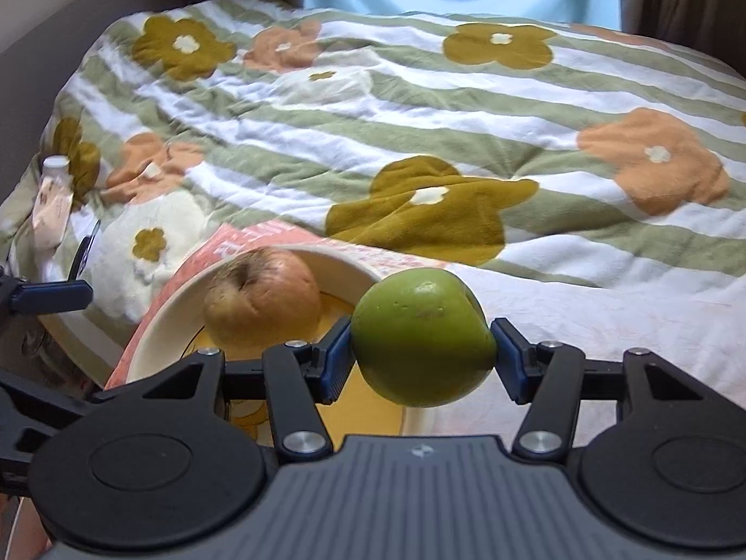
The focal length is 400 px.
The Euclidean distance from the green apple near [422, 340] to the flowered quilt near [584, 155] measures 23.2 in.
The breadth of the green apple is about 1.7 in.
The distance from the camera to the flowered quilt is 24.2 in.
